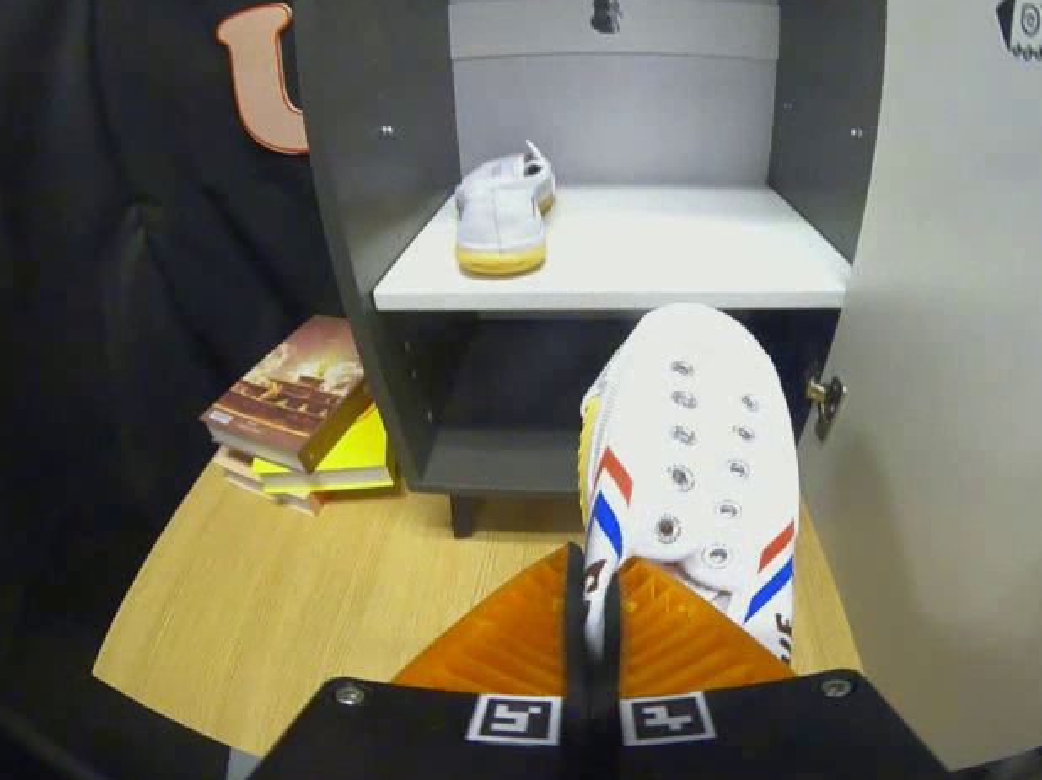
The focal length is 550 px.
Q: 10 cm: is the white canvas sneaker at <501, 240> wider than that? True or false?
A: False.
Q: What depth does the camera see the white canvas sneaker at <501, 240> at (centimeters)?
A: Roughly 33.2 cm.
